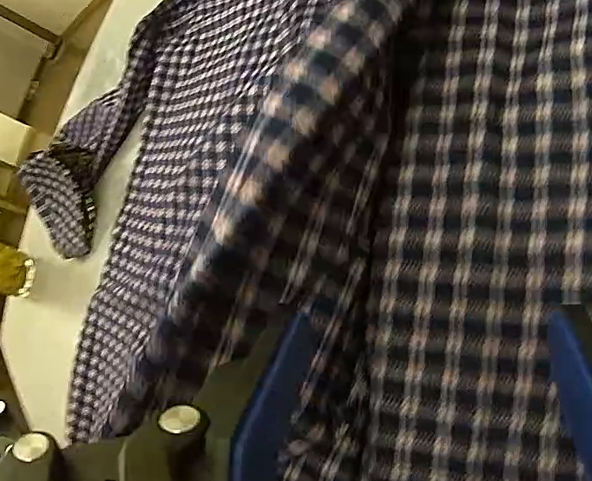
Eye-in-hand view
From the shirt @ 508,96 to the point at 104,113 it is 462 mm.
The depth at the shirt @ 508,96 is 194 mm.
The distance between the camera and the point at 398,115 comes out to 224 mm.
The distance from the camera to the point at 171,13 is 492 mm.
The straight-line distance between the point at 463,397 and the point at 428,52 is 146 mm.
In camera coordinates, the point at 407,422 has a depth of 189 mm.
The estimated depth of the point at 428,52 from the camera is 223 mm.
